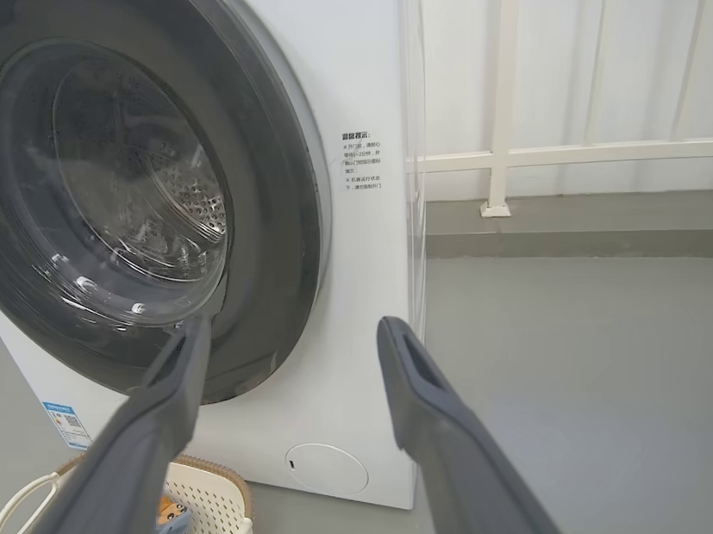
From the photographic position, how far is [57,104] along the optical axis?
1.208 ft

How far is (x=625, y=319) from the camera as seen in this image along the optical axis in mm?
890

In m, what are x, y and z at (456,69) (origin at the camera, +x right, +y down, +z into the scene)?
(0.233, -0.468, 1.040)

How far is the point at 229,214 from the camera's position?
0.331 meters

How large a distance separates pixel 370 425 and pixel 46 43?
0.479 m

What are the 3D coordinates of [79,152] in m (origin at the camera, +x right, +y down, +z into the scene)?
(-0.290, -0.121, 0.396)

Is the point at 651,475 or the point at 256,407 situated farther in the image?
the point at 651,475

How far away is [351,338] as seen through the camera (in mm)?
409

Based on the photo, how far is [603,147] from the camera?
1.047m

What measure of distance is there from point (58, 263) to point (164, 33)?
32.0cm

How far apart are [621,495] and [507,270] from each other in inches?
22.93

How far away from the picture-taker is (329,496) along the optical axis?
1.873 feet

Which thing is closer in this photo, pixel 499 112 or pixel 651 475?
pixel 651 475

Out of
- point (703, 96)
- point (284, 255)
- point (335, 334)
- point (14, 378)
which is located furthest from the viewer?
point (703, 96)

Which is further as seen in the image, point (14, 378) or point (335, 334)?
point (14, 378)

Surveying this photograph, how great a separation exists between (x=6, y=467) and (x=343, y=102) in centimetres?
80.9

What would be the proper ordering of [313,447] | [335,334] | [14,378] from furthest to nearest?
[14,378] → [313,447] → [335,334]

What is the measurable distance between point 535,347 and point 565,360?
0.165 ft

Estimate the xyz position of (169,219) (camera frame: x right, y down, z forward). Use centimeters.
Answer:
(-19.9, -5.1, 42.3)

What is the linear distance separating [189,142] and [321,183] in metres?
0.149

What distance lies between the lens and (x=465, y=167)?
108.3cm

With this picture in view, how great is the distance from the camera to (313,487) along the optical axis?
545 mm

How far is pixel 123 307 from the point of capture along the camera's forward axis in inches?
17.62
